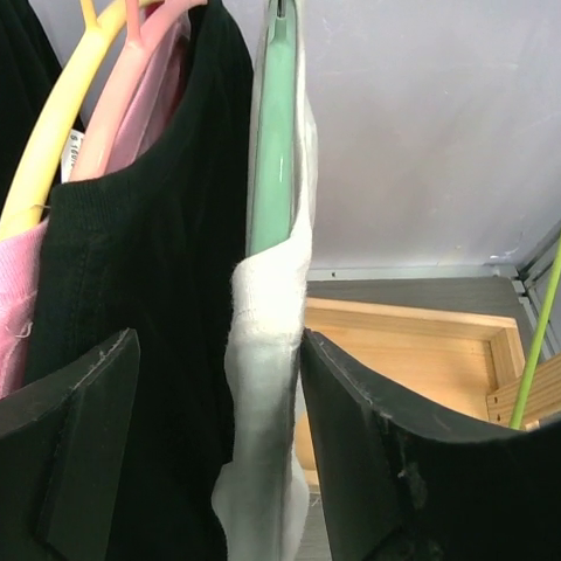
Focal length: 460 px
Measured against the claw, the white t-shirt near (268,351) lies right.
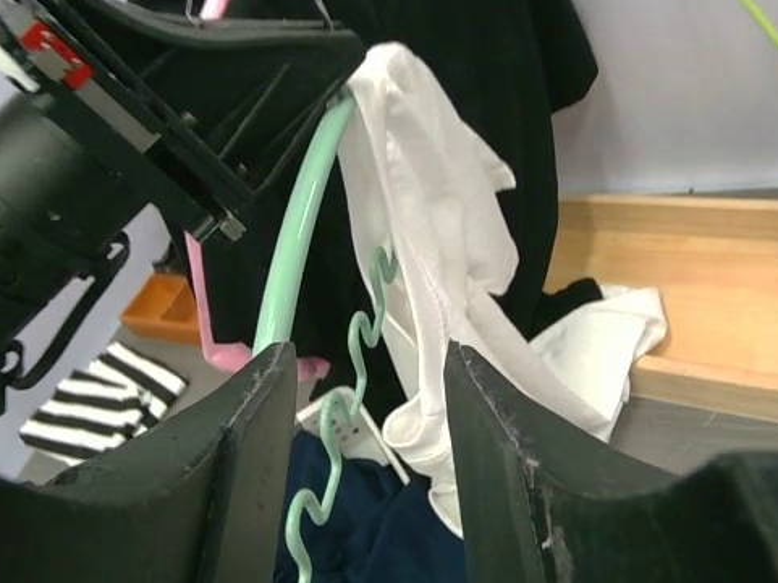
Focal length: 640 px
Measured against the claw, the t-shirt near (427,208) lies right.
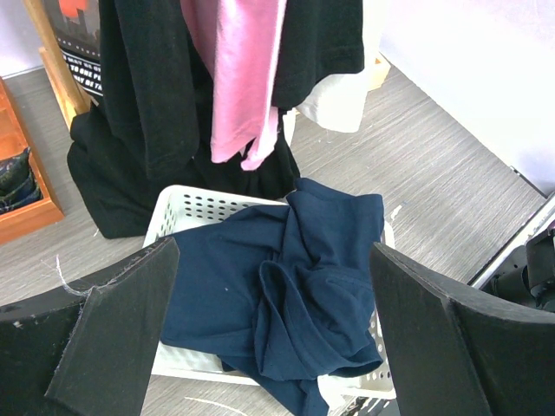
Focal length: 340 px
Measured against the claw, the navy t-shirt near (286,286) lies right.
